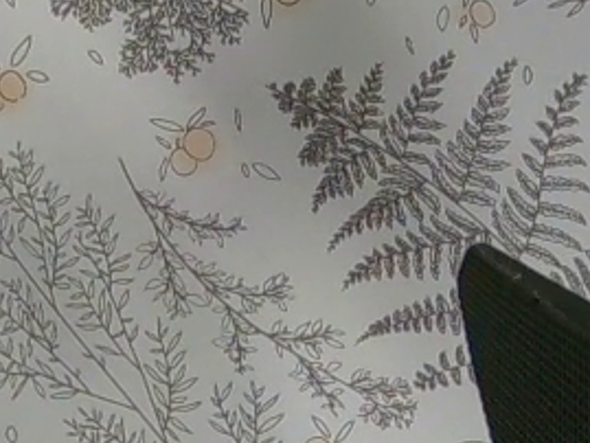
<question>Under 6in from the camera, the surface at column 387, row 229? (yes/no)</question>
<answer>No.</answer>
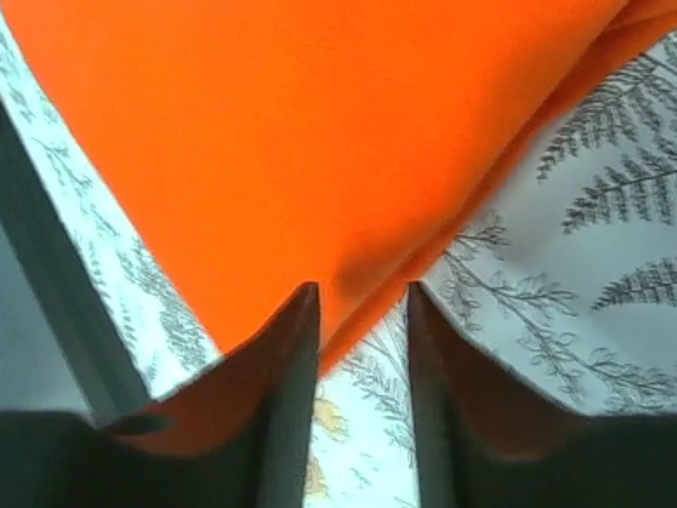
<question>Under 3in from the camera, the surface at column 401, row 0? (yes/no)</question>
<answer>No.</answer>
